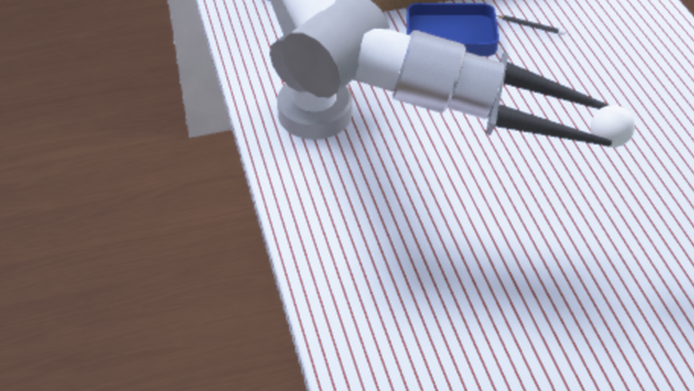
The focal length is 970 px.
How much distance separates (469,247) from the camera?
1180 mm

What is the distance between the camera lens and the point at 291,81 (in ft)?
4.078

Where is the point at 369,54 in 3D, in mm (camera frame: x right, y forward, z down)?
(22, 973, -143)

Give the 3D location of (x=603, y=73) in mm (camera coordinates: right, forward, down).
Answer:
(361, 1393, -173)

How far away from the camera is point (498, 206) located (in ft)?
4.018

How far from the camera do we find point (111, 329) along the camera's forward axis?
213.1 cm

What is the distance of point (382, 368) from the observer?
1066 millimetres

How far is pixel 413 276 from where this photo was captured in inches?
45.28

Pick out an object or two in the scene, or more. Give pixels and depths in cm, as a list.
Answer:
- tray (457, 25): 146.2 cm
- ball (614, 125): 98.4 cm

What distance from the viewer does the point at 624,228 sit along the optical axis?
3.945 ft

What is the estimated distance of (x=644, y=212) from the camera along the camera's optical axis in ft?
4.005
